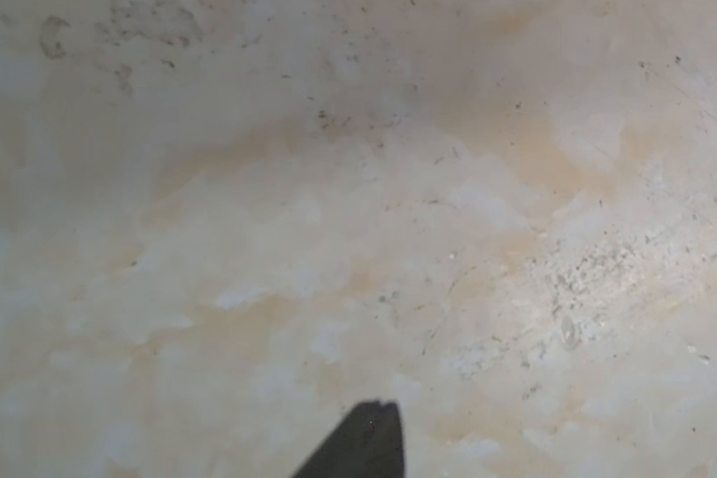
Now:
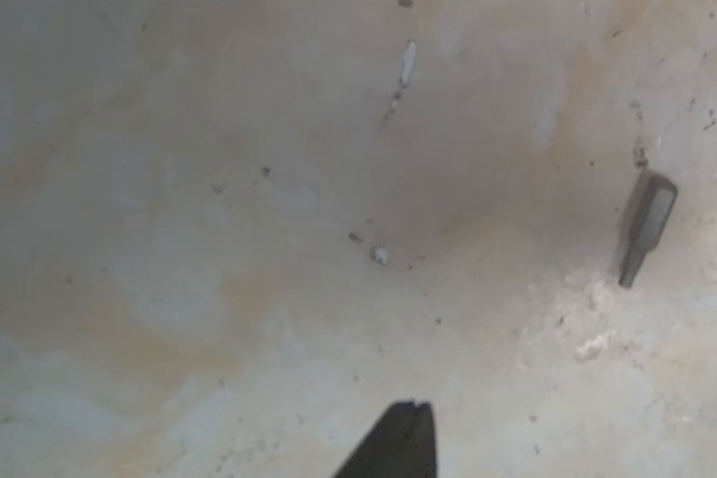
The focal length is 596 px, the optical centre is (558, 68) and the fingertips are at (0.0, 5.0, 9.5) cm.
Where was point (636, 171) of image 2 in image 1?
out of view
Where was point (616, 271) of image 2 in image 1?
out of view
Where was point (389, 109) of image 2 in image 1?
out of view
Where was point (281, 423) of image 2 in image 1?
[633, 240]
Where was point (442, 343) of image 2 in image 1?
out of view
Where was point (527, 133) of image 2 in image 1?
out of view
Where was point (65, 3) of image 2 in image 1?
out of view
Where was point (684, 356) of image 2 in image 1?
out of view
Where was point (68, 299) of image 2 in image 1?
[512, 119]
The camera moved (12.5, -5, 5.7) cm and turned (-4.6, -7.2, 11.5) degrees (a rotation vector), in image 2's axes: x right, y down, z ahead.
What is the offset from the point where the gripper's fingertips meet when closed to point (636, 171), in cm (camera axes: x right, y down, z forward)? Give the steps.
In image 1: out of view, so can't triangulate
Depth by eye ≈ 13.0 cm
Right of the camera = (x - centre x) × depth / focal length = (636 - 558) × 13.0 / 596 = 1.7 cm
Down from the camera = (y - centre y) × depth / focal length = (171 - 68) × 13.0 / 596 = 2.2 cm
From the fingertips = (right, down, depth) - fingertips = (1.7, 2.2, 13.0) - (0.0, 5.0, 9.5) = (1.7, -2.8, 3.5) cm
Would closing now pinch that exact spot? no
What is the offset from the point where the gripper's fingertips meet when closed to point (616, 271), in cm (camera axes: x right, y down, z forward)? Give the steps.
In image 1: out of view, so can't triangulate
Depth by eye ≈ 13.4 cm
Right of the camera ≈ 1.3 cm
Down from the camera ≈ 4.3 cm
From the fingertips = (right, down, depth) - fingertips = (1.3, 4.3, 13.4) - (0.0, 5.0, 9.5) = (1.3, -0.7, 3.9) cm
Would closing now pinch that exact spot? no
